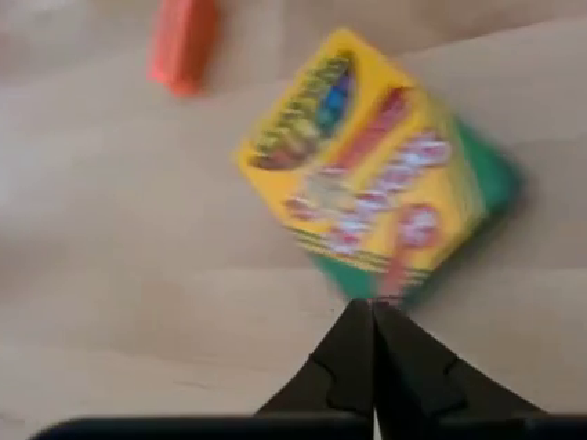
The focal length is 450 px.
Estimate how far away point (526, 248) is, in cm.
16.1
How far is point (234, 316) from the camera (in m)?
0.216
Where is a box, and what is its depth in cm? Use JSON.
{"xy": [379, 178], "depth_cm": 16.0}
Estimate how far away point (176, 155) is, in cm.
25.1
